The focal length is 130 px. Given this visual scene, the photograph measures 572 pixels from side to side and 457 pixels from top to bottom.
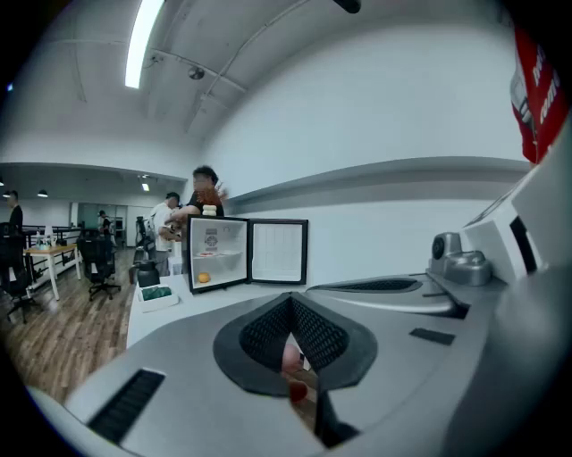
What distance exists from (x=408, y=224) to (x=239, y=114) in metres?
2.175

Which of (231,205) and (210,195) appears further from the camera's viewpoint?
(231,205)

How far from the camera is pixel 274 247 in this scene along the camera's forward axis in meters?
0.934

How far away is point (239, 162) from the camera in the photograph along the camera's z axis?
1.304 meters

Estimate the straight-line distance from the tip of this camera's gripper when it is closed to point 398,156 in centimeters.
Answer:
70.7

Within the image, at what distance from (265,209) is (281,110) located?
35.62 inches

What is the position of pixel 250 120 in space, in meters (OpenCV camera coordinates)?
(-0.416, -1.182, 1.240)

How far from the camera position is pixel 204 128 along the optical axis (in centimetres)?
210.7

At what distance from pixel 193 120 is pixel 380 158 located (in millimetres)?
3082

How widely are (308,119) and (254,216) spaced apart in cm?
98.0

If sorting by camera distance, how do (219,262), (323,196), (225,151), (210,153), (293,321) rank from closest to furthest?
(293,321), (323,196), (219,262), (225,151), (210,153)

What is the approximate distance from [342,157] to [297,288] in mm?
875

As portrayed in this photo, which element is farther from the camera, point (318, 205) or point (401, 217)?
point (318, 205)

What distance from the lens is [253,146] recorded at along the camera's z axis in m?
1.157

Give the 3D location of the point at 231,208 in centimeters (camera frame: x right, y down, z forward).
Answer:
(-75.1, -24.8, 168.6)

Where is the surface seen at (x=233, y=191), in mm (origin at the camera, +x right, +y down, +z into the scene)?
(-572, -377, 1336)

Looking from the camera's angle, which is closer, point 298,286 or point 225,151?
point 298,286

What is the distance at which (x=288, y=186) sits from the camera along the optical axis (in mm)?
965

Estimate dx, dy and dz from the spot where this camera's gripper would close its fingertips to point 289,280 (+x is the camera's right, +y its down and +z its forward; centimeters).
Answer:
(-0.2, 31.4, 77.5)

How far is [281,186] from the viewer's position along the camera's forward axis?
0.984 metres

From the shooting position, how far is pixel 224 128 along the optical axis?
1.706 metres

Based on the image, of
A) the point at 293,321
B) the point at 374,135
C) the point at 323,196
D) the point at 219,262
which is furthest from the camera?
the point at 219,262

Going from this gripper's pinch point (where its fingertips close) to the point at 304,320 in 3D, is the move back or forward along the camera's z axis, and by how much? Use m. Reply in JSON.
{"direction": "back", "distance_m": 0.025}

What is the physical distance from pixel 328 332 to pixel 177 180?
3736mm

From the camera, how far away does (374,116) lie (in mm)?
514

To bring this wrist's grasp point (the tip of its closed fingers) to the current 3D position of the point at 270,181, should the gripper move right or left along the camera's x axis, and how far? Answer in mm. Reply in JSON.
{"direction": "left", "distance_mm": 142}

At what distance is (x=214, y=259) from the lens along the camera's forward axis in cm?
98.0
